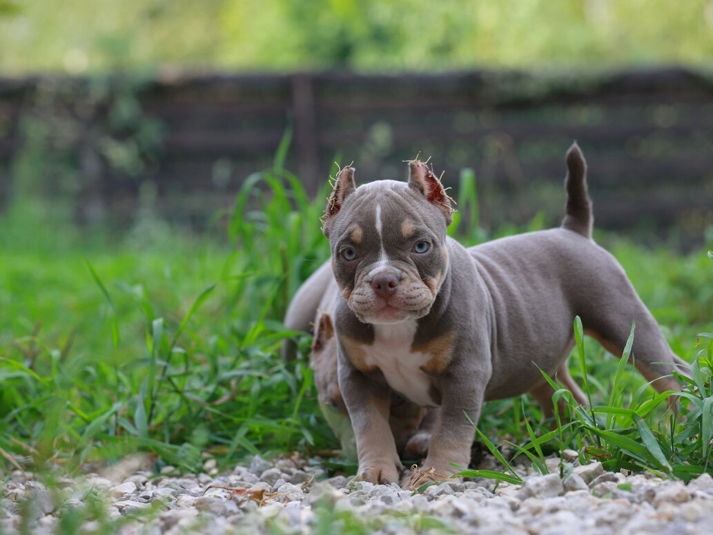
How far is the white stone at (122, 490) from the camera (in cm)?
275.0
